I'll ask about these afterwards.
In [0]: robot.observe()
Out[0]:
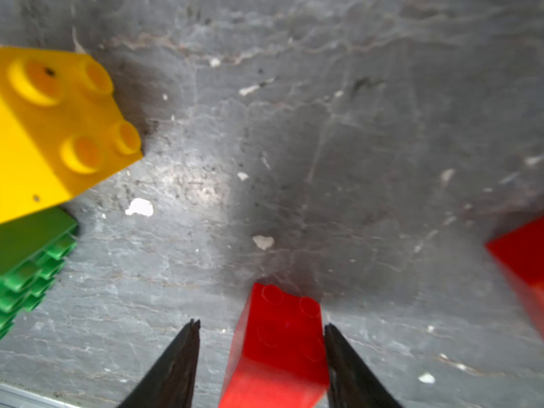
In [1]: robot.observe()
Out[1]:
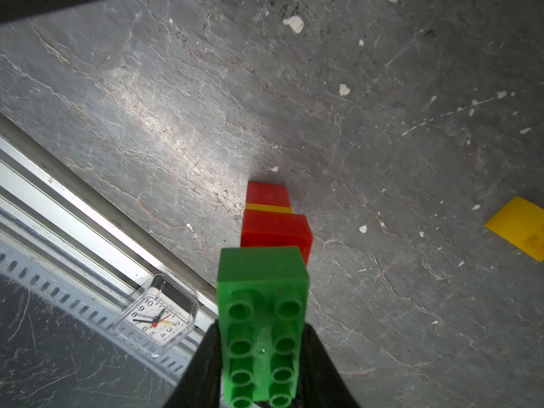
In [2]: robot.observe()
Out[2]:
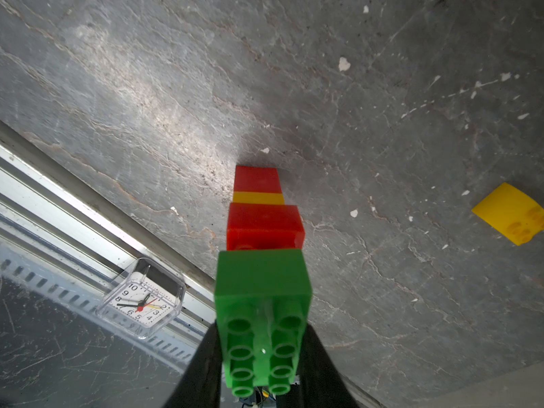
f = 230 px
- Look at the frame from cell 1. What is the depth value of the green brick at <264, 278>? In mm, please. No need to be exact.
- About 76 mm
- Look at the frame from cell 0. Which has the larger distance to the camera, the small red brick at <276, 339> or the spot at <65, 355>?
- The spot at <65, 355>
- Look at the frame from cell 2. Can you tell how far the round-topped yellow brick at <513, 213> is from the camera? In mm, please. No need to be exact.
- About 201 mm
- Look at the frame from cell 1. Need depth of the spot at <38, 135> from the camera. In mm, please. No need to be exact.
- About 166 mm
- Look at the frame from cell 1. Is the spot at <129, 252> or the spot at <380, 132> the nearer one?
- The spot at <380, 132>
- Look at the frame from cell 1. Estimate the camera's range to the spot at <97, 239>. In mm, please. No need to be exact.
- About 207 mm
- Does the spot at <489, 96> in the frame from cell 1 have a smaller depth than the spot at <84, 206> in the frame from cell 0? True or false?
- False
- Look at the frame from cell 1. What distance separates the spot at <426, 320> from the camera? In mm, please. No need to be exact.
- About 267 mm
